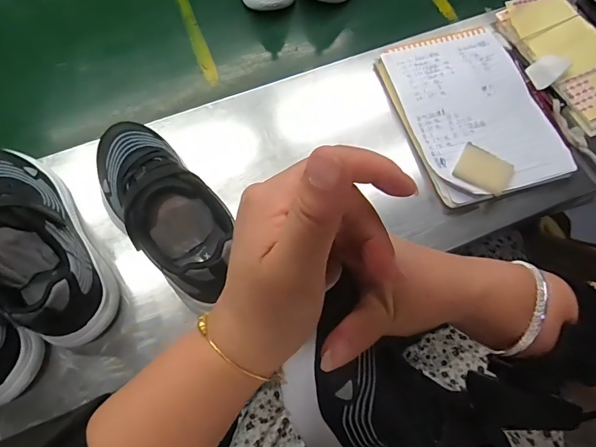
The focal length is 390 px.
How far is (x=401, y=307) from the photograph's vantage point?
222 mm

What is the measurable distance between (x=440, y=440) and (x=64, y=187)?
0.406 metres

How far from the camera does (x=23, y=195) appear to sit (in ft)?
1.144

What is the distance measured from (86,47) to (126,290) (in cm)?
33.5

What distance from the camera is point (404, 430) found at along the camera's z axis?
9.41 inches

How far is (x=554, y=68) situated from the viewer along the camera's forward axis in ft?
1.524

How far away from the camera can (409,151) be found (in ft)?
1.453

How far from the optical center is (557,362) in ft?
0.816

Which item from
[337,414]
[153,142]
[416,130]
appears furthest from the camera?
[416,130]

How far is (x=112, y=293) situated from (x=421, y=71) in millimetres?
411

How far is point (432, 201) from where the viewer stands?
1.417 feet

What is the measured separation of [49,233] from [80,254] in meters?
0.030

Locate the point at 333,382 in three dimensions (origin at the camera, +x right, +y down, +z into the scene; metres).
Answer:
(0.019, 0.085, 0.217)

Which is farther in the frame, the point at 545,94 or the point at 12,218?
the point at 545,94

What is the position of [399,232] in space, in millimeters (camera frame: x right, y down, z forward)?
(105, 9, 414)

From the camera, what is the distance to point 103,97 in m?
0.487

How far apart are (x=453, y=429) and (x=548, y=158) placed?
0.328 m

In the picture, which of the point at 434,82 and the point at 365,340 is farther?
the point at 434,82

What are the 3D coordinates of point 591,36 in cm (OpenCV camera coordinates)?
(36.5, -23.4, 49.9)

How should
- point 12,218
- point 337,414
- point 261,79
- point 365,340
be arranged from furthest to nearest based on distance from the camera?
point 261,79 > point 12,218 > point 337,414 > point 365,340

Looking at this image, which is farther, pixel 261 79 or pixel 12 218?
pixel 261 79

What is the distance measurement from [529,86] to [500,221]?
0.545ft

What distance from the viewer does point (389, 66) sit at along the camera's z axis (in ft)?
1.531
